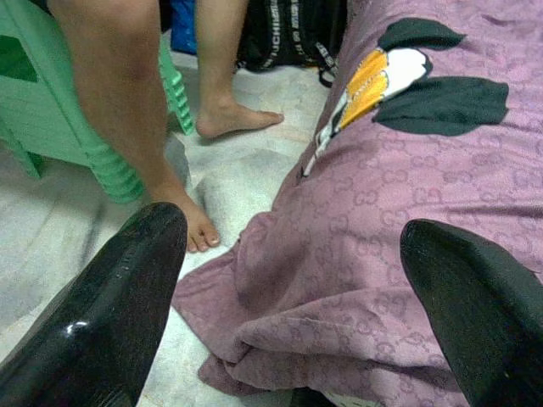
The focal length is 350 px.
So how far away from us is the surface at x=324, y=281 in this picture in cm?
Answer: 21.2 cm
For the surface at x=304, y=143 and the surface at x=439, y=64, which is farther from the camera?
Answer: the surface at x=304, y=143
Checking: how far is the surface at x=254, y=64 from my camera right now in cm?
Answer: 115.0 cm
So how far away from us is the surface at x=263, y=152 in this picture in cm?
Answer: 89.7 cm
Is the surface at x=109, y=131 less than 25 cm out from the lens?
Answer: no
